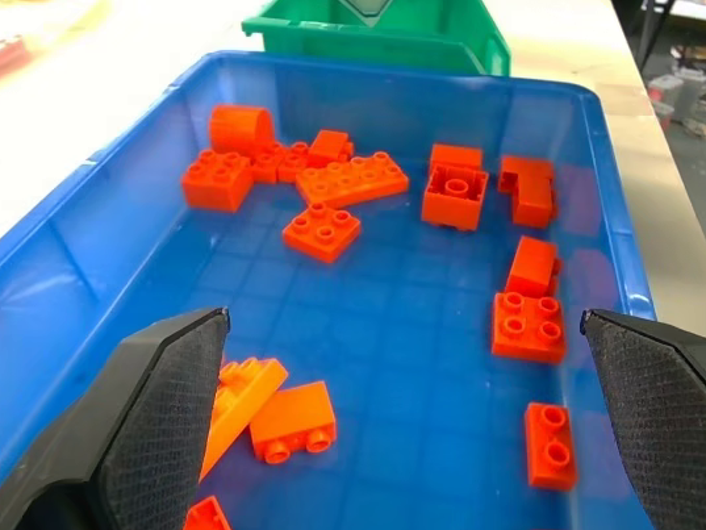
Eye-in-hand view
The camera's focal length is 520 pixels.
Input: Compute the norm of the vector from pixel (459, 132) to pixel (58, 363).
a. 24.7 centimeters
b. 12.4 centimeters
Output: a
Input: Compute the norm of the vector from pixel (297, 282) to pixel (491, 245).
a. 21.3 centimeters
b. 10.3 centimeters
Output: b
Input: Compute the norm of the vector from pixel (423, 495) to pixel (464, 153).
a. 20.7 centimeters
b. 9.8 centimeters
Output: a
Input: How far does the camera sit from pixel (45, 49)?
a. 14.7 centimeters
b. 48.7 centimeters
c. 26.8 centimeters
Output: b
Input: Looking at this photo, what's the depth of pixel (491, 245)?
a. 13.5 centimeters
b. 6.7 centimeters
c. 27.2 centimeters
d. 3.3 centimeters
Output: c
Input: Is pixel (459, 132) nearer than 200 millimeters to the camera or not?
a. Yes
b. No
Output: b
